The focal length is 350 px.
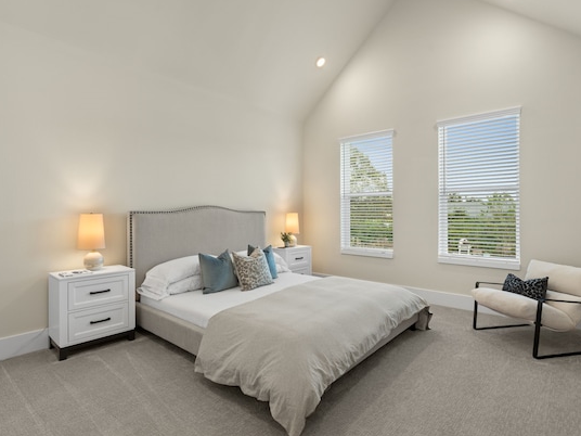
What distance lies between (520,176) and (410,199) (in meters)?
1.32

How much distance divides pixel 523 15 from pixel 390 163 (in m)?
2.20

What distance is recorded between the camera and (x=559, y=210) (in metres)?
3.65

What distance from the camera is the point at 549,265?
346cm

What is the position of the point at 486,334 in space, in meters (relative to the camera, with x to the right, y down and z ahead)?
(1.97, 1.17, 3.46)

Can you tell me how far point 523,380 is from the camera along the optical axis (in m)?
2.54

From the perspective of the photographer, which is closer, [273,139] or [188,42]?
[188,42]

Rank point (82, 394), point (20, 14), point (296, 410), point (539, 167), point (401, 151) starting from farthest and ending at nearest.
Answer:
point (401, 151)
point (539, 167)
point (20, 14)
point (82, 394)
point (296, 410)

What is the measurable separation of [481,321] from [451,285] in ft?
2.09

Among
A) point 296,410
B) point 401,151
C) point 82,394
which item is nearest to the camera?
point 296,410

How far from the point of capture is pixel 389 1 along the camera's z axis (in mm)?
4859

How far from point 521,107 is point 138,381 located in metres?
4.64

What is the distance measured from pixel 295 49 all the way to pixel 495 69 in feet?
8.22

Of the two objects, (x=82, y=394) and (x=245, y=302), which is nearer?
(x=82, y=394)

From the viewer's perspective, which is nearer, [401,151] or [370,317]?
[370,317]

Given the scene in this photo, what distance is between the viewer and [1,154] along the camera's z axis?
3047 mm

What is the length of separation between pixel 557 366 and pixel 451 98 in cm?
318

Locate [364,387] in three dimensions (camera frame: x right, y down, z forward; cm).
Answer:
(53, 121, 247)

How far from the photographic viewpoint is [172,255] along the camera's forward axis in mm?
4053

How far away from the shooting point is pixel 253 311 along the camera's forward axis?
2.64m

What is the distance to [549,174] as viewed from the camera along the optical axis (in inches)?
146

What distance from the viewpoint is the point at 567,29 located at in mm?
3534

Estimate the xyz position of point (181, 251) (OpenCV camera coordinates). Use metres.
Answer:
(-1.28, 0.39, 4.13)
